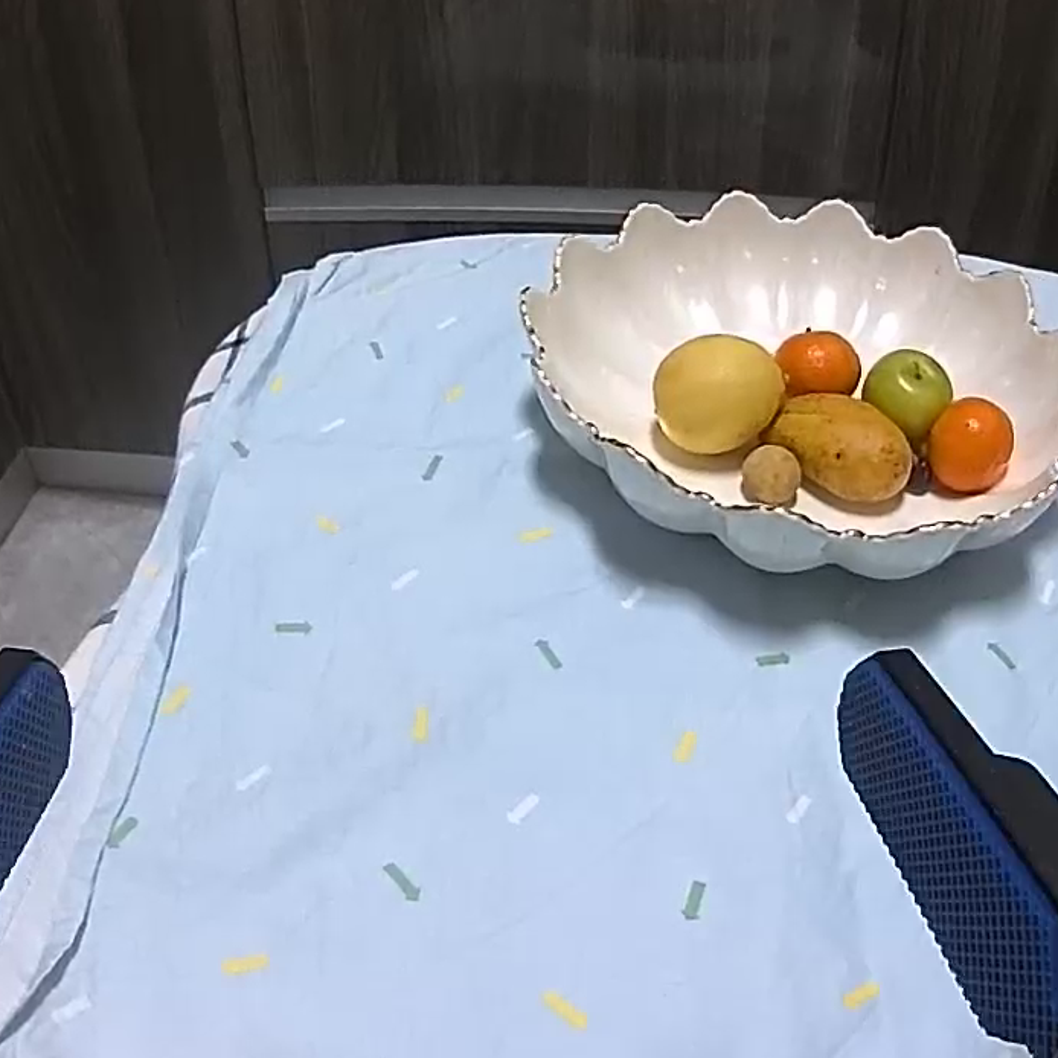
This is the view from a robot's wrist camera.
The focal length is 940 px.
**Would the small brown fruit at pixel [770, 477] have to shift to the right or to the left to be centred horizontally in the shot?
Options: left | right**
left

**Which side of the small brown fruit at pixel [770, 477] is the light blue cloth at pixel [468, 880] on in the image, left or right?
Options: right | left**
left

**quick one: does the light blue cloth at pixel [468, 880] move right or left to get to the green apple at pixel [907, 395]?
Options: left | right**
right

**Does the light blue cloth at pixel [468, 880] appear to the left or to the right of the mango at pixel [845, 445] in the frame?
Options: left | right**
left

